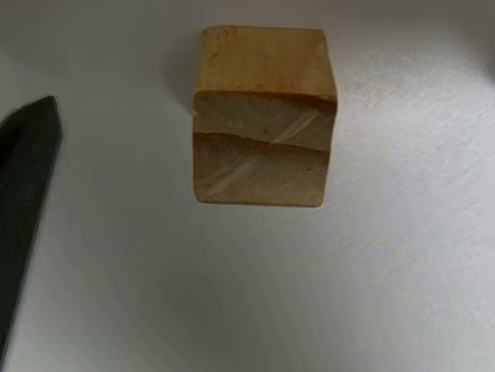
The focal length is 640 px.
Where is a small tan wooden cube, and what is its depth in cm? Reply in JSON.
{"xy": [266, 99], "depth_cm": 10.4}
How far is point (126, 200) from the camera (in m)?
0.16
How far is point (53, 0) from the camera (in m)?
0.13
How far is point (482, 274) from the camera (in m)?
0.17
